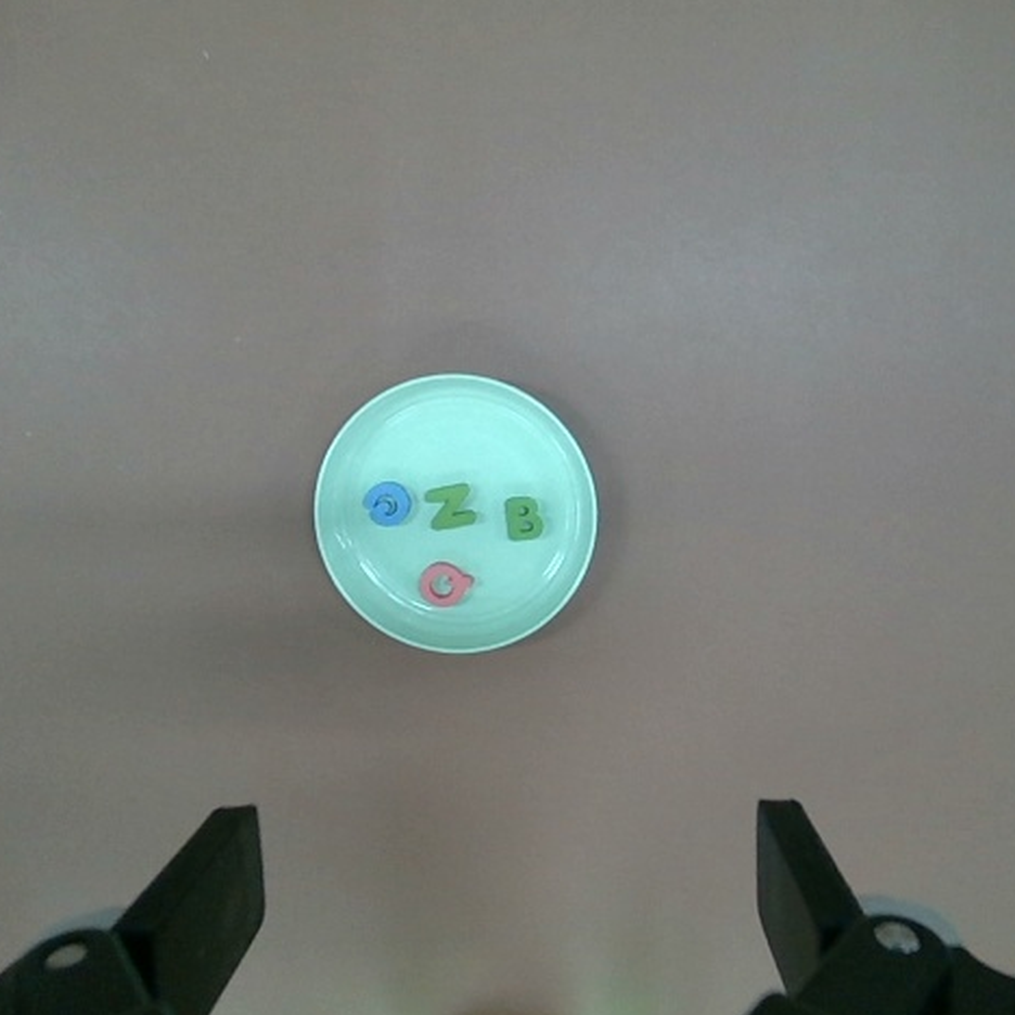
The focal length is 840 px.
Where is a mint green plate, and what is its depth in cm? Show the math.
Pixel: (456, 502)
Endpoints: (315, 514), (595, 514)
Apparent size = 595 - 315 = 280 px
True size ≈ 19.6 cm
Depth = focal length · true size / apparent size = 840 · 19.6 / 280 = 58.8 cm
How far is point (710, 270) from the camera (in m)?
0.584
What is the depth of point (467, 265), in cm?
58.5
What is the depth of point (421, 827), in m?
0.652
